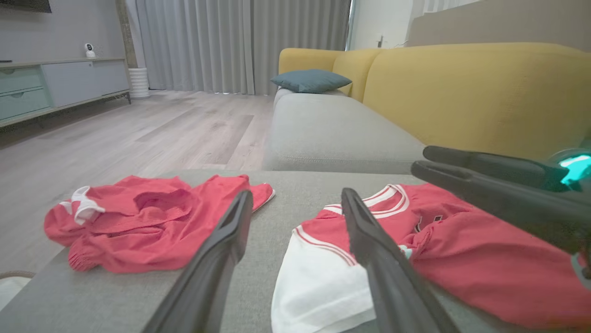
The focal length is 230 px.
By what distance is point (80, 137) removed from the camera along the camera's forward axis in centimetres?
157.1

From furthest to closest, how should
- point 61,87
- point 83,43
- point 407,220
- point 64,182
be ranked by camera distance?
point 83,43
point 61,87
point 64,182
point 407,220

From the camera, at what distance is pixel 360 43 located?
104.75 inches

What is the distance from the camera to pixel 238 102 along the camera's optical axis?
2961 millimetres

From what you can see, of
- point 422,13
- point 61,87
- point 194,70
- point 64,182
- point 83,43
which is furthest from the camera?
point 194,70

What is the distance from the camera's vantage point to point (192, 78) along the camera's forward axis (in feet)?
11.461

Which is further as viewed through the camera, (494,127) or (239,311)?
(494,127)

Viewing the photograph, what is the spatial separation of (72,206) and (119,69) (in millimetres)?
2843

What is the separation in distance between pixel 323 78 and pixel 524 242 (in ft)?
5.461

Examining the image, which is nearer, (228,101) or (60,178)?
(60,178)

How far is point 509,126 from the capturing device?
1.840ft

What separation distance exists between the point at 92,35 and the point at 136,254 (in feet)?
10.959

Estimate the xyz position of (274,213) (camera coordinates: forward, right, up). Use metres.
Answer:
(0.332, -0.031, -0.054)

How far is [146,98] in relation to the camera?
2.910 metres

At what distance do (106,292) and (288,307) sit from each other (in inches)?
7.26

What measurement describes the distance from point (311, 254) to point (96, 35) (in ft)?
11.488

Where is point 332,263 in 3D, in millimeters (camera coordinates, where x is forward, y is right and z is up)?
(239, 39, -92)

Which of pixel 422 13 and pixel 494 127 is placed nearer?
pixel 494 127

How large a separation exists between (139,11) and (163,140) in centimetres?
282.4

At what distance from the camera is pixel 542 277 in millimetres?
192

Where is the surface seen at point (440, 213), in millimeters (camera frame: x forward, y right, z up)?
(304, 198, -51)

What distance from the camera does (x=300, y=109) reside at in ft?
3.459

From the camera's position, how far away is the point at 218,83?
139.19 inches
